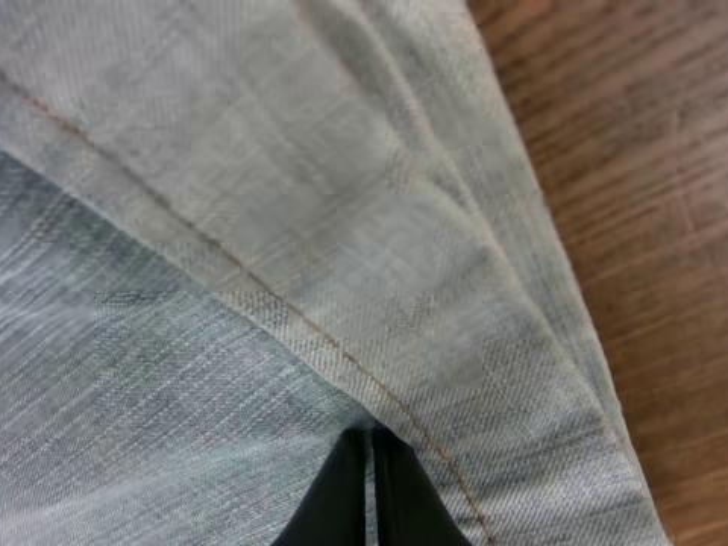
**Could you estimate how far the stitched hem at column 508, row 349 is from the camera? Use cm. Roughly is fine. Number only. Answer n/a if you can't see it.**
8

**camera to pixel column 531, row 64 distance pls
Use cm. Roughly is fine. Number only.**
6

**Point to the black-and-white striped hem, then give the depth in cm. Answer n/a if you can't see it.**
n/a

